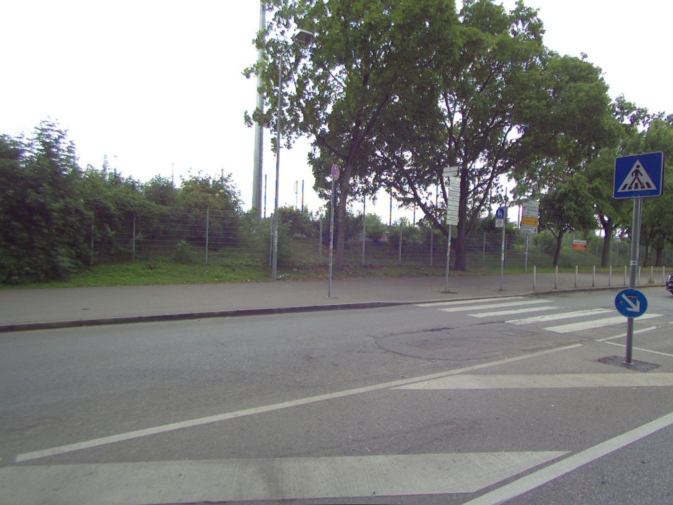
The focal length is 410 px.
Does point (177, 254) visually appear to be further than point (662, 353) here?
Yes

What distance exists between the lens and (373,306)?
426 inches

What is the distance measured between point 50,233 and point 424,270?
15037mm

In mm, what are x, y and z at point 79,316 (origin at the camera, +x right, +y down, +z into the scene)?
(-4914, 1178, 8185)

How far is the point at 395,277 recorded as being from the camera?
57.4ft

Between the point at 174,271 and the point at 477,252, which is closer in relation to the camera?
the point at 174,271

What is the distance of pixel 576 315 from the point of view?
9.90 metres

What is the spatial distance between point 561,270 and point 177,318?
24.1 meters

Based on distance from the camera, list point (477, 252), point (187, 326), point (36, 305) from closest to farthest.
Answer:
point (187, 326), point (36, 305), point (477, 252)

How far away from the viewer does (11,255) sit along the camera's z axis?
480 inches

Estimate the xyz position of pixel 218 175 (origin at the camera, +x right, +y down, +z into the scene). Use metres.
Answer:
(-5.65, -3.55, 20.32)

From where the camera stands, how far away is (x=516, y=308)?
10923mm

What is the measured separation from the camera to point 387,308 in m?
10.6

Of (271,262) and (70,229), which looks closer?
(70,229)

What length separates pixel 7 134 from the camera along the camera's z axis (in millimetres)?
12609

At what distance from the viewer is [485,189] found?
22.6 m

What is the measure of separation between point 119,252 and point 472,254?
20.7m

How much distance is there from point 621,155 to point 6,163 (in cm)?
1447

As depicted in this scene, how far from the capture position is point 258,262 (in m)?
17.1

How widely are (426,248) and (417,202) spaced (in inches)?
147

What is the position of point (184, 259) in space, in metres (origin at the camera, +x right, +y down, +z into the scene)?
(-5.72, 0.24, 15.94)

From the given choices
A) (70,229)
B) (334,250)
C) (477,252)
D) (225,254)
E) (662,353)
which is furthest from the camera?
(477,252)

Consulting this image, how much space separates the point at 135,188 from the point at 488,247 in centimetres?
2379
